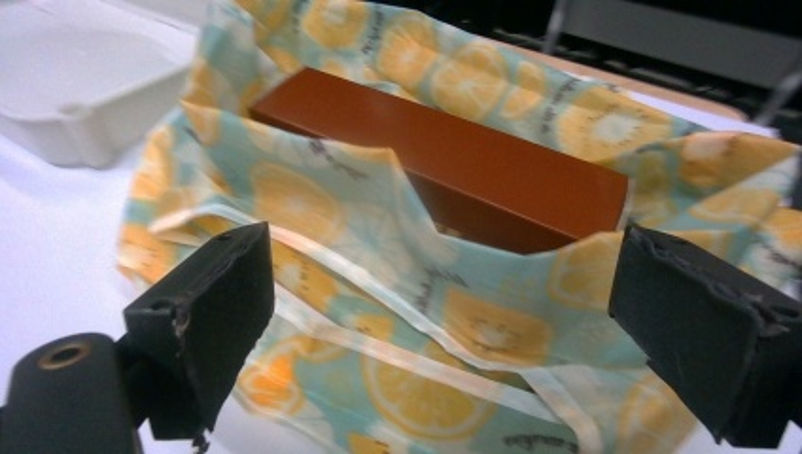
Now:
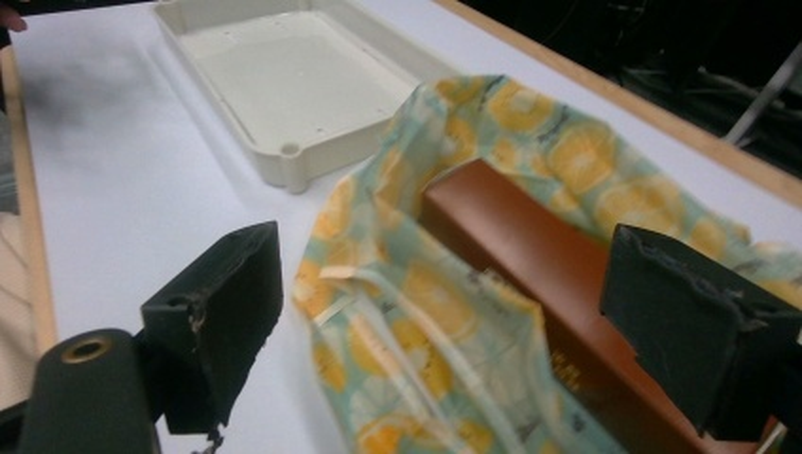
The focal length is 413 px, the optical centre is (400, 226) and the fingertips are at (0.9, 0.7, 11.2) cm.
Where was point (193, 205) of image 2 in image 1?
out of view
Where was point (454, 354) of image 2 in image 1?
[329, 256]
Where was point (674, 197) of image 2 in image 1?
[494, 52]
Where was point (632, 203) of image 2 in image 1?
[461, 73]
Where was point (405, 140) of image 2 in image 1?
[207, 46]
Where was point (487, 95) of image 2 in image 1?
[298, 16]
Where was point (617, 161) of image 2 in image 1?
[438, 41]
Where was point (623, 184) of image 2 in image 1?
[449, 60]
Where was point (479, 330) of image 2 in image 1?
[347, 221]
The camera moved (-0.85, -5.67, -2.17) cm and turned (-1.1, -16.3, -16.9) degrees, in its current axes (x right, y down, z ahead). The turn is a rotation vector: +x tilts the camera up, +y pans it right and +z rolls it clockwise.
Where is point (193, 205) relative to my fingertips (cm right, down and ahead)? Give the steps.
In image 1: out of view, so can't triangulate
Depth: about 30.1 cm
Right of the camera = (x - centre x) * depth / focal length = (193 - 400) * 30.1 / 413 = -15.1 cm
Down from the camera = (y - centre y) * depth / focal length = (205 - 226) * 30.1 / 413 = -1.5 cm
Offset = (right, down, depth) - fingertips = (-15.1, -1.5, 30.1) - (0.9, 0.7, 11.2) = (-16.0, -2.2, 18.9) cm
Between the fingers? no
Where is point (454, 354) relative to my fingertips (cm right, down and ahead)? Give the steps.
In image 1: (329, 256)
Lens distortion: small
Without the rotation = (329, 256) rotated by (1.1, 16.3, 16.9) degrees = (441, 243)
Shift in y = 243 - 354 = -111 px
Pixels from centre = 243 - 226 = 17 px
Depth = (focal length * move down - pixels from centre * move ahead) / shift = (413 * (-5.67) - 17 * (-2.17)) / (-111) = (-2341.71 - (-36.89)) / (-111) = -2304.82 / (-111) = 20.8 cm
Right of the camera = (x - centre x) * depth / focal length = (454 - 400) * 20.8 / 413 = 2.7 cm
Down from the camera = (y - centre y) * depth / focal length = (354 - 226) * 20.8 / 413 = 6.4 cm
Offset = (right, down, depth) - fingertips = (2.7, 6.4, 20.8) - (0.9, 0.7, 11.2) = (1.8, 5.7, 9.6) cm
Between the fingers? no
